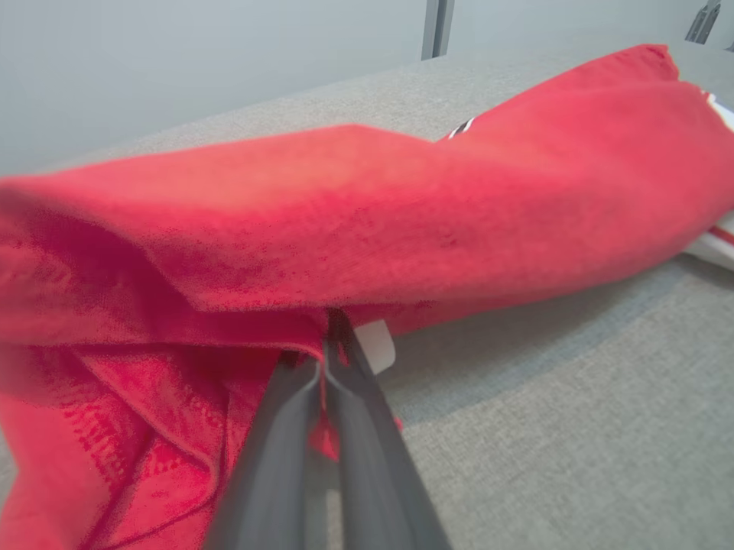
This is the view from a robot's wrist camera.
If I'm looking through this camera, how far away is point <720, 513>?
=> 11.7 centimeters.
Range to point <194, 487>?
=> 9.9 centimeters.
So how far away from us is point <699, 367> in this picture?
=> 14.8 centimeters.
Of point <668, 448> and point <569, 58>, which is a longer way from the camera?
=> Point <569, 58>.
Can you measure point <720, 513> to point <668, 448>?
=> 2.2 centimeters.
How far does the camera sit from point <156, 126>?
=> 53.5 centimeters.
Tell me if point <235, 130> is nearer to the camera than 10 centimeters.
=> Nope.
